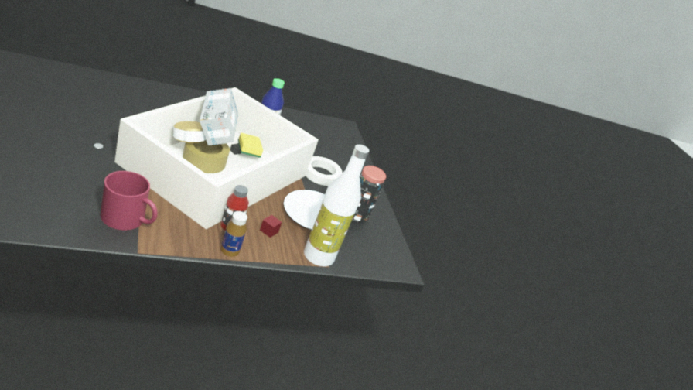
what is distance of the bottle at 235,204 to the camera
Approximately 1.29m
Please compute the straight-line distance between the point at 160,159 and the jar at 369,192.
Approximately 0.51m
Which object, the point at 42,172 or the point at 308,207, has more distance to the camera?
The point at 308,207
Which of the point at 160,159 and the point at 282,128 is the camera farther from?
The point at 282,128
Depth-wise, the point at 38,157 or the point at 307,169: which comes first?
The point at 38,157
